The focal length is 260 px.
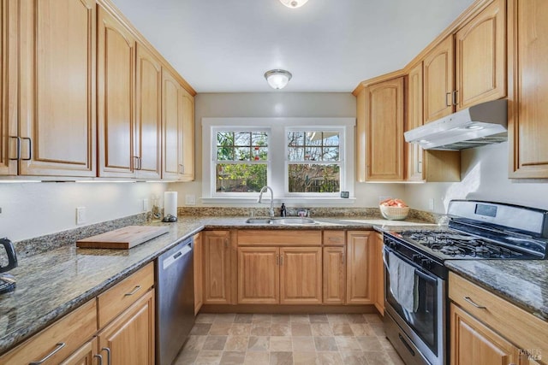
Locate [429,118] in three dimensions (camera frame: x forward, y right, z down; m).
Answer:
(2.17, 1.30, -0.54)

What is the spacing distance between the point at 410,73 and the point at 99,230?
3001 millimetres

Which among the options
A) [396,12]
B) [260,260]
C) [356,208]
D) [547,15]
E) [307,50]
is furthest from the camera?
[356,208]

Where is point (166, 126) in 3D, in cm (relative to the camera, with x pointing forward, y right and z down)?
(241, -100, -52)

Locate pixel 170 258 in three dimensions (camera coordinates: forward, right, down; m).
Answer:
(1.75, -0.70, 0.51)

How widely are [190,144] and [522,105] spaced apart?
283 cm

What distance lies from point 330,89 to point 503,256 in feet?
7.36

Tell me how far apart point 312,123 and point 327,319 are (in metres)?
2.12

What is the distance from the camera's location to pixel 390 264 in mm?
1999

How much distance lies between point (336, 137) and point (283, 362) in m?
2.42

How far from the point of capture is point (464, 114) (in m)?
1.49

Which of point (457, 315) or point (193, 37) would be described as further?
point (193, 37)

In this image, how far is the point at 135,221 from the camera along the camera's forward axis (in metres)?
2.41

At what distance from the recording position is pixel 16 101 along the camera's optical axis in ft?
3.34

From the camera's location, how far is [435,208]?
255 centimetres

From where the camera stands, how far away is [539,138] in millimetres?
1247

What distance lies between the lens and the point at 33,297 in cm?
92

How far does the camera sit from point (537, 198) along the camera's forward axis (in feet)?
5.18

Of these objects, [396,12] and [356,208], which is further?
[356,208]

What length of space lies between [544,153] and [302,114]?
2.23 m

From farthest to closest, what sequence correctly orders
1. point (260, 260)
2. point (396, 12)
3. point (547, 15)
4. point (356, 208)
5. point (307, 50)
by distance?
point (356, 208) > point (260, 260) > point (307, 50) > point (396, 12) > point (547, 15)

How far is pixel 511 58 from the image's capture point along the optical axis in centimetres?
140

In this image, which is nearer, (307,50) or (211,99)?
(307,50)
